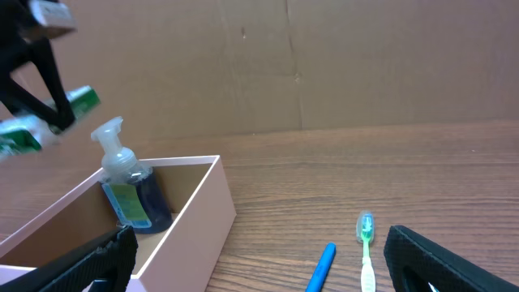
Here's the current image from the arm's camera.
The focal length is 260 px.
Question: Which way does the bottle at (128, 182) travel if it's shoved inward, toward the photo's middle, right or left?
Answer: right

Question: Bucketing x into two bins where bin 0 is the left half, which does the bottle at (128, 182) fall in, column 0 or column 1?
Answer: column 0

